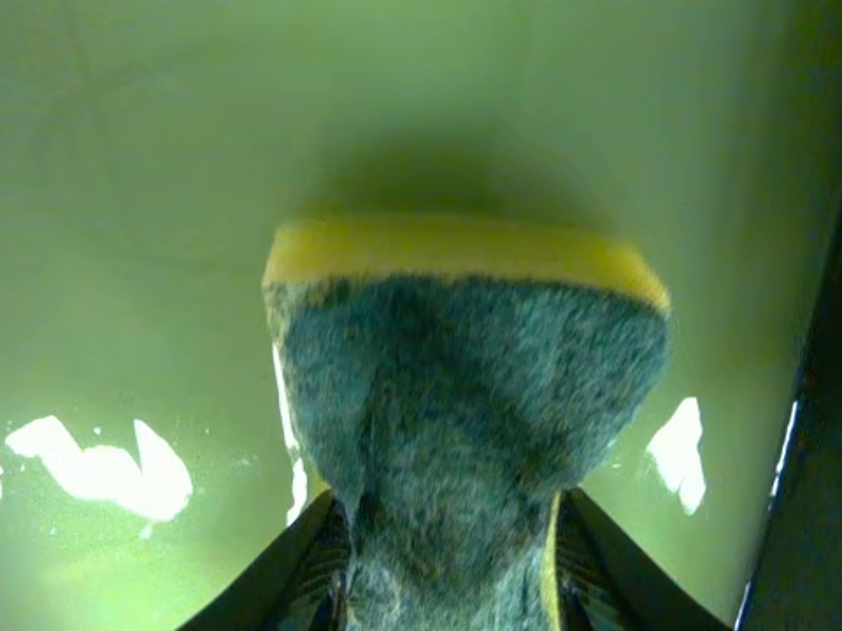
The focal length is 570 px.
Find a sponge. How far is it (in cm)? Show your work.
Position in the image: (462, 386)
Edges: (286, 423), (628, 423)
Size in pixels = 628 - 286 = 342 px
True size: about 5.2 cm
Depth = focal length * true size / size in pixels = 570 * 5.2 / 342 = 8.7 cm
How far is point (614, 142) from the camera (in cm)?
8.7
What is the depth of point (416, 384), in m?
0.080
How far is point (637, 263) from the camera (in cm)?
9.3
